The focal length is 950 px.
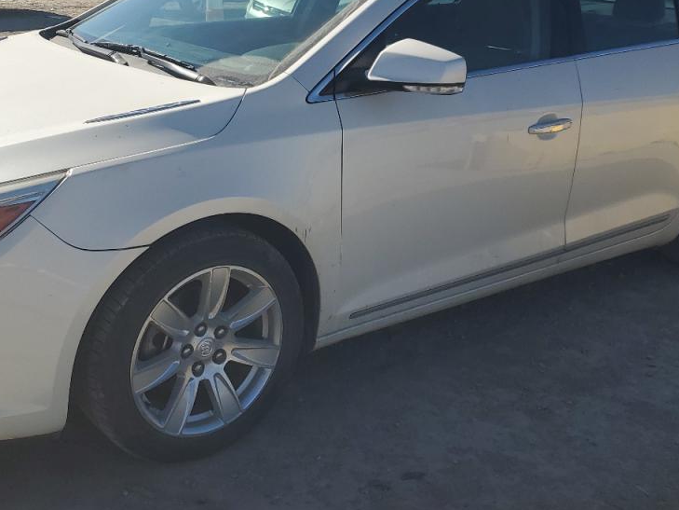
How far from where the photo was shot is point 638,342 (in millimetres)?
4333

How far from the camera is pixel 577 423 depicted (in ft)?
11.9

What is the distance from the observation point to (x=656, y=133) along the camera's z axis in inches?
171

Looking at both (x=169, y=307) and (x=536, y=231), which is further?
(x=536, y=231)

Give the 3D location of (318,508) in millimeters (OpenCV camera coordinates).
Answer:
(-69, 784, 3015)

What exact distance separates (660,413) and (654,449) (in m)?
0.29

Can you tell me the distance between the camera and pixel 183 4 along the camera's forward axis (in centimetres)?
401

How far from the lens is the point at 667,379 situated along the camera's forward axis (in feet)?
13.2

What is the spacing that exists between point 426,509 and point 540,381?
1.07 m

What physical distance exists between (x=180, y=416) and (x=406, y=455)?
801 mm

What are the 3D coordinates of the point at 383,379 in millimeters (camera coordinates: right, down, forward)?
(173, 496, 3859)

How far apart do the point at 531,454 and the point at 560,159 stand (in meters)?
1.23

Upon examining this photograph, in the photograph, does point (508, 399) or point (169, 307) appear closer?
point (169, 307)

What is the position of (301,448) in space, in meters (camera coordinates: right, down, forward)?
(-0.13, 0.67, 3.33)

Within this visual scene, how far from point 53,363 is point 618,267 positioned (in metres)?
3.40

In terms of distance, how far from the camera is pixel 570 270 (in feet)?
15.6

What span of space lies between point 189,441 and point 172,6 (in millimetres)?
1912

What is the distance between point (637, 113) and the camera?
4218mm

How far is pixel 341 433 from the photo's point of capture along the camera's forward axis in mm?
3450

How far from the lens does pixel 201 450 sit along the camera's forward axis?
316 cm

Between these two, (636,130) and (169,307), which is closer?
(169,307)
